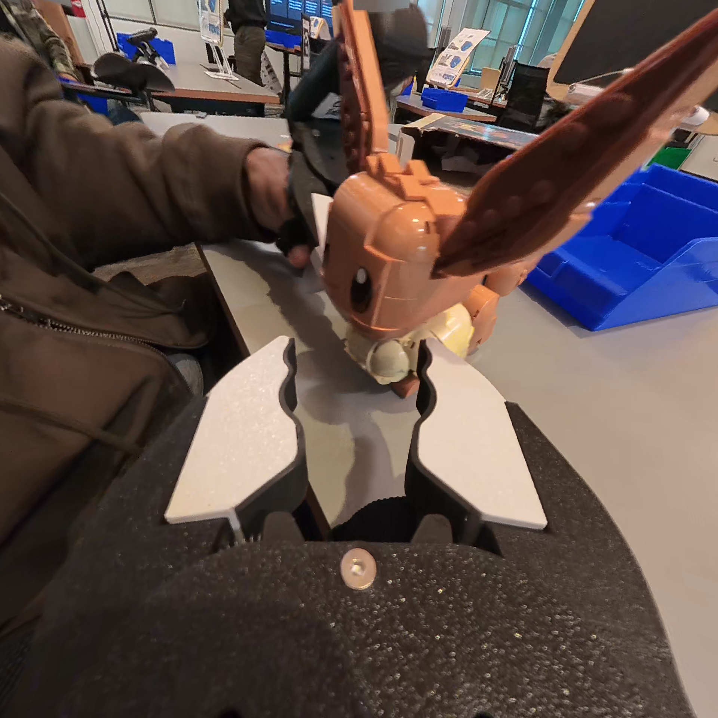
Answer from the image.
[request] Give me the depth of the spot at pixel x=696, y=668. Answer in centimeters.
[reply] ~13.2 centimeters
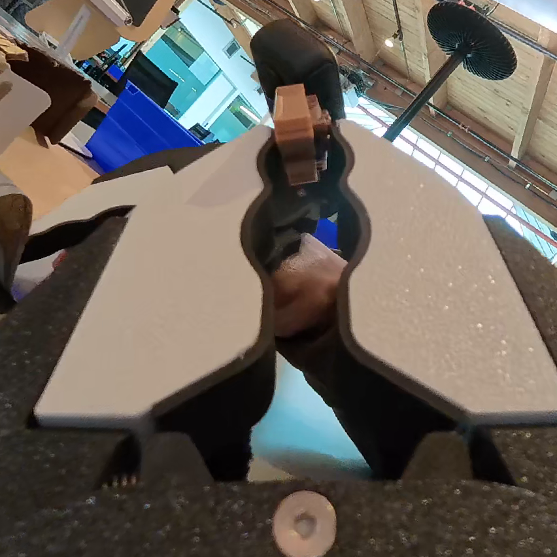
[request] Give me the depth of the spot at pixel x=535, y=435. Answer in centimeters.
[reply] ~6.5 centimeters
